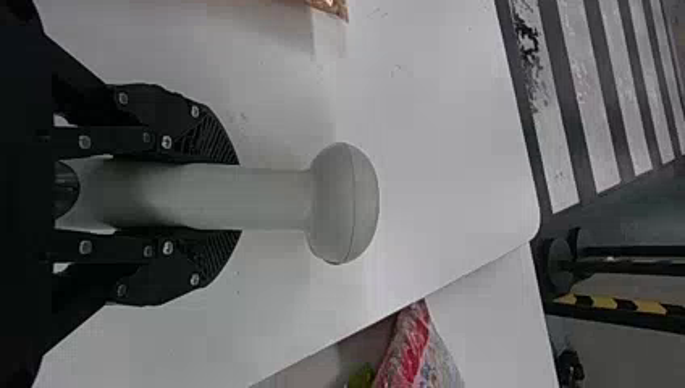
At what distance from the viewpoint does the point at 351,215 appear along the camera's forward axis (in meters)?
0.175

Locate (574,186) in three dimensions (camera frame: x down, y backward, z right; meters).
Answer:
(-0.039, -2.323, 1.508)

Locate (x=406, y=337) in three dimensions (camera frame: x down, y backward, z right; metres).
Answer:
(0.127, -0.308, 0.051)

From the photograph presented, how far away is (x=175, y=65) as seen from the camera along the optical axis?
22.1 cm

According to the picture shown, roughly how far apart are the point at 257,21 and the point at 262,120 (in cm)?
7.5

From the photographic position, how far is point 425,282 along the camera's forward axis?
32.5 cm

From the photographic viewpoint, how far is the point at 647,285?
73.05 inches

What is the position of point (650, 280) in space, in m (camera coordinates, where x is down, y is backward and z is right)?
(0.473, -1.871, 1.625)

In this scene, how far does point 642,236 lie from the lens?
3.008m

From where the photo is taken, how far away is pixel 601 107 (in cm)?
281.7

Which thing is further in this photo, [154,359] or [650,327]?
[650,327]

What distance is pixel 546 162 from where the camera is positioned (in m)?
2.137

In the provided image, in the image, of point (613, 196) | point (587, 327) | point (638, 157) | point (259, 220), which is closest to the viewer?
point (259, 220)

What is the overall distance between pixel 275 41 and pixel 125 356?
0.227m

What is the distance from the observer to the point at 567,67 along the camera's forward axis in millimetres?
2506

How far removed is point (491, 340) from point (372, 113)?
334 millimetres

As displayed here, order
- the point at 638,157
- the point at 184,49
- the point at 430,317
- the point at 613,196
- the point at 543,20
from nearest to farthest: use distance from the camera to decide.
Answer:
the point at 184,49 → the point at 430,317 → the point at 543,20 → the point at 613,196 → the point at 638,157

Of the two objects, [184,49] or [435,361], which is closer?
[184,49]

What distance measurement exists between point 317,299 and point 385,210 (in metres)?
0.096

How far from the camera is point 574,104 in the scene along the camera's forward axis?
2.490 m

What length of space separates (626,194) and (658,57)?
242.3 centimetres

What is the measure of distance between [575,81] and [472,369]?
9.293ft

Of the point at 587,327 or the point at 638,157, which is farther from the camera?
the point at 638,157
